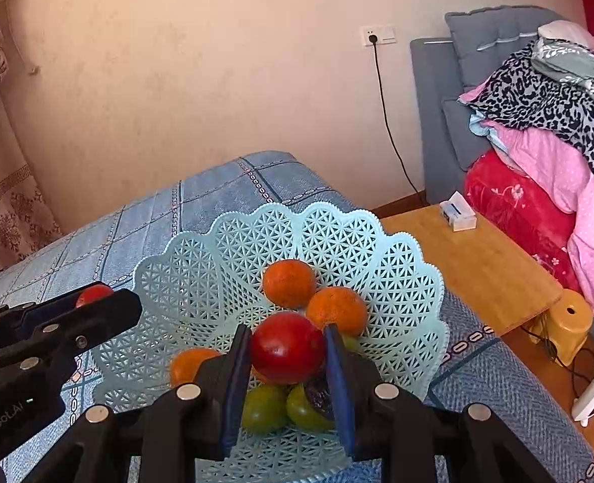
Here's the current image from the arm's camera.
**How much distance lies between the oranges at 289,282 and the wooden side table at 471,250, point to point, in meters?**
0.85 m

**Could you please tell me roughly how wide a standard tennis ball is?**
A standard tennis ball is about 6.7 centimetres in diameter.

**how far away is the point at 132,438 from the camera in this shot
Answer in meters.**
0.06 m

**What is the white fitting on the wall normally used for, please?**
Supplying electricity to plugged-in devices.

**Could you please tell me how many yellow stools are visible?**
One yellow stool.

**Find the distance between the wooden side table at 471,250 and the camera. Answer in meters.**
0.86 m

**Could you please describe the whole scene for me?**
A black gripper is holding a shiny red round item above a pale blue lattice basket of fruit, which sits on a blue patterned cloth. Behind it are a plain wall, a low wooden table and a grey padded seat piled with clothes and fabric. A yellow stool stands on the floor at the right.

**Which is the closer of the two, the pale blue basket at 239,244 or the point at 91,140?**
The pale blue basket at 239,244

